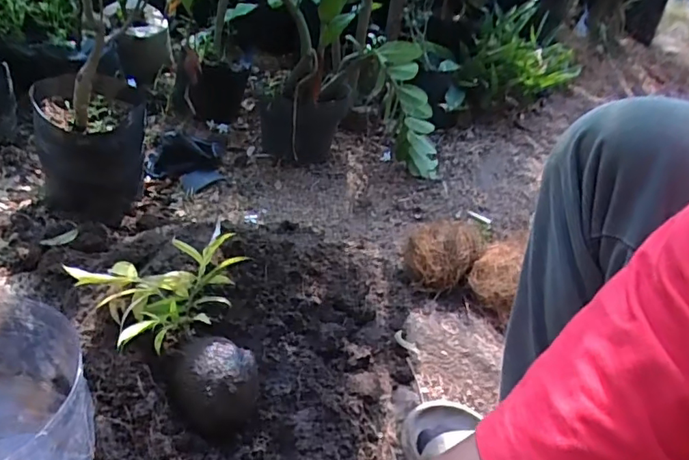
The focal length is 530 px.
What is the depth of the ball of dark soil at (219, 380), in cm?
62.6
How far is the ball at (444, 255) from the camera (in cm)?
81.7
